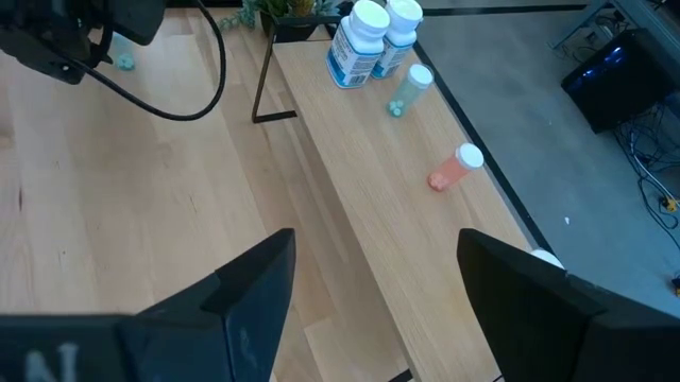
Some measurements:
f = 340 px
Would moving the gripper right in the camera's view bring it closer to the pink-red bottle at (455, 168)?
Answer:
yes
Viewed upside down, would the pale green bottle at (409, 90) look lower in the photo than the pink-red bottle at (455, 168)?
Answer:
yes
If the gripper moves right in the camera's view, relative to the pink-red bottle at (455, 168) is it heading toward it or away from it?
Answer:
toward it
